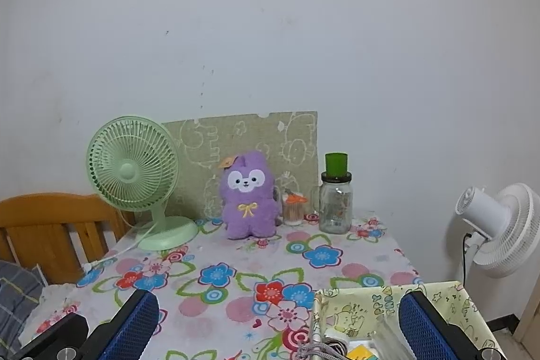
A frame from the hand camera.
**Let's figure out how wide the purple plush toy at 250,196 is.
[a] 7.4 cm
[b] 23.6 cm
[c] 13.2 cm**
c

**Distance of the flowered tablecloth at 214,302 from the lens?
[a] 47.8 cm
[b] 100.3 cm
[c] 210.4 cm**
a

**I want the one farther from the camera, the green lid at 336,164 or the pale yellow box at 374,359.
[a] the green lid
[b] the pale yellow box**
a

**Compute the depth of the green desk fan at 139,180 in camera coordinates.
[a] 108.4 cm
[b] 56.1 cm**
b

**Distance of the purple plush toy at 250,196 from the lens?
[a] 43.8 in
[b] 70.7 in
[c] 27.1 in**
c

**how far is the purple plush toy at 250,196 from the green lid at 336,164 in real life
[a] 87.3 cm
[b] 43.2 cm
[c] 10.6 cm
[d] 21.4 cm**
d

